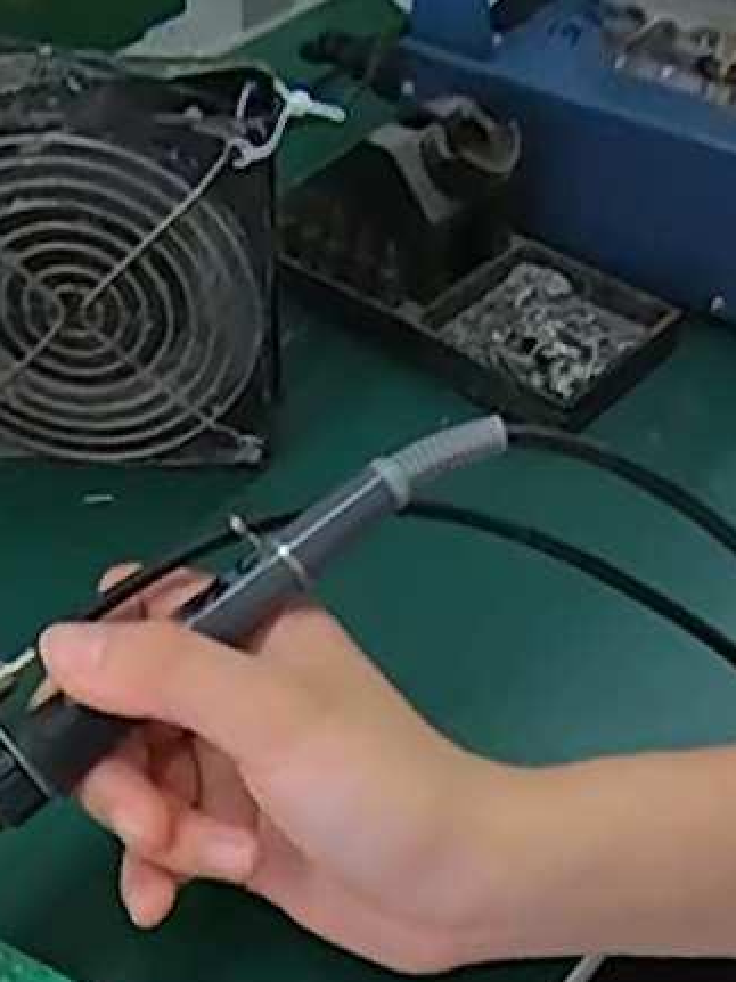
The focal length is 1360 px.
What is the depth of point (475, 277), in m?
0.45
